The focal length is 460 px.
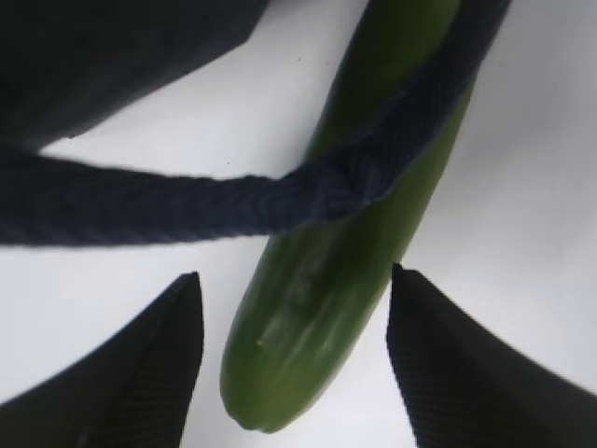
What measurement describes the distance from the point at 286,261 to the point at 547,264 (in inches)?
3.92

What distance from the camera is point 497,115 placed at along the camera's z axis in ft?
0.55

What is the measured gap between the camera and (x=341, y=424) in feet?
0.65

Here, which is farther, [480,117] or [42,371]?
[42,371]

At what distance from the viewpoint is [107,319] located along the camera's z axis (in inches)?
8.71

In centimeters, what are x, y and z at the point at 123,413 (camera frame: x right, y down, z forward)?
(-2.6, 3.1, 6.8)

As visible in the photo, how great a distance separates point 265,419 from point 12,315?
0.508ft

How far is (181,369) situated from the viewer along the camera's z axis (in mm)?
100

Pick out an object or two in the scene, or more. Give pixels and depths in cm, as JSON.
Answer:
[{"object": "cucumber", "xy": [360, 253], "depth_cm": 13.9}]

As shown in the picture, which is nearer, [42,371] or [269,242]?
[269,242]

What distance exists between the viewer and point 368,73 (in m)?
0.14

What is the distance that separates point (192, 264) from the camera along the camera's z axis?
0.21 metres

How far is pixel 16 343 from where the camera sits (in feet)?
0.76

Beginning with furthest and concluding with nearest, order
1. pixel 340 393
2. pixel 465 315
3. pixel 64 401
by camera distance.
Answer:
pixel 340 393
pixel 465 315
pixel 64 401

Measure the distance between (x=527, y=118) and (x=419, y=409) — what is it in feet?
0.38

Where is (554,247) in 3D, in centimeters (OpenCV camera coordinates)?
(9.3, 1.5, 17.0)

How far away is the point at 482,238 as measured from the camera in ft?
0.57

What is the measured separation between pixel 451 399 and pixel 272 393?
80 mm
